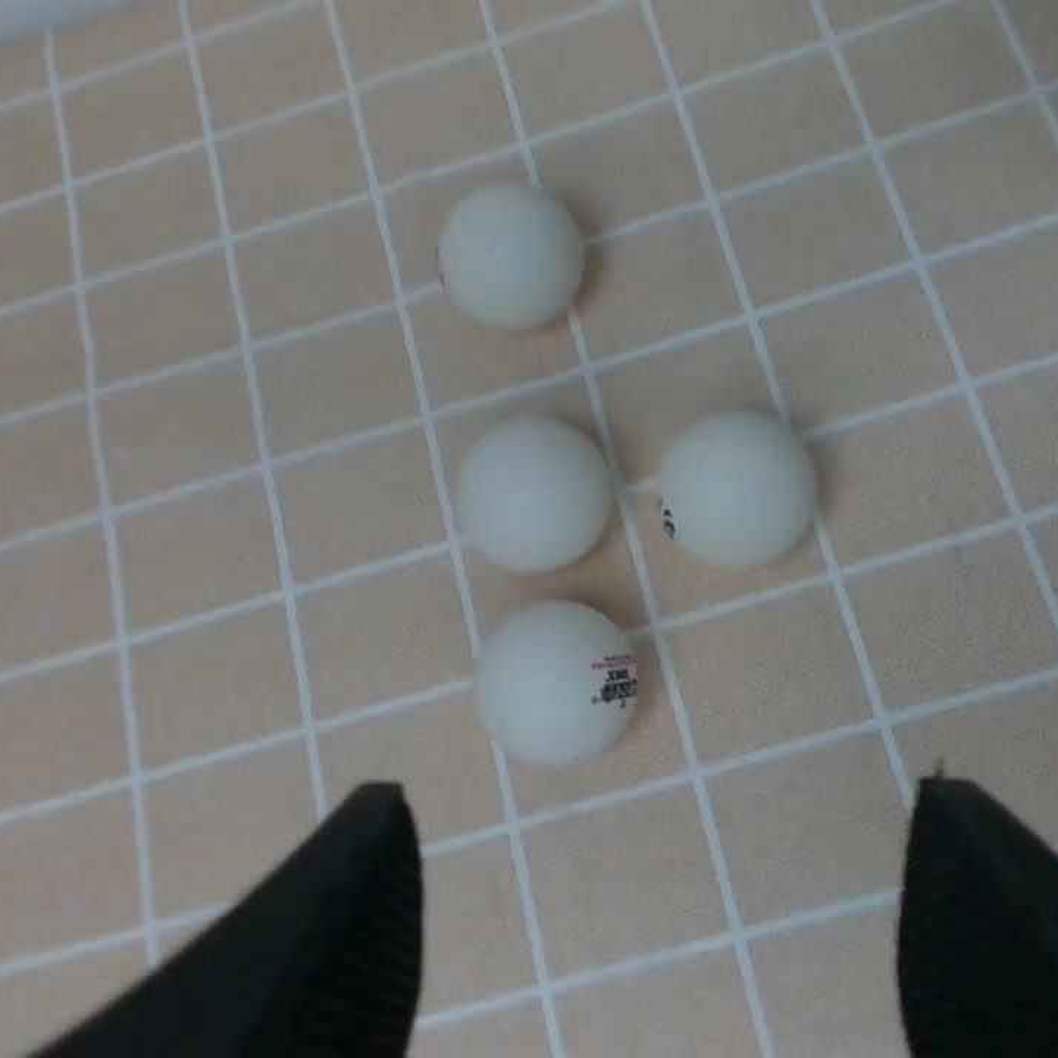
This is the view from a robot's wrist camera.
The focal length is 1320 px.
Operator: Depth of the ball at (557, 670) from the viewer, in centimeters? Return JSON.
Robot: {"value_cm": 30.5}
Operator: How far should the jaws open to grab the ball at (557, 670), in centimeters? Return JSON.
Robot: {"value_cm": 3.8}
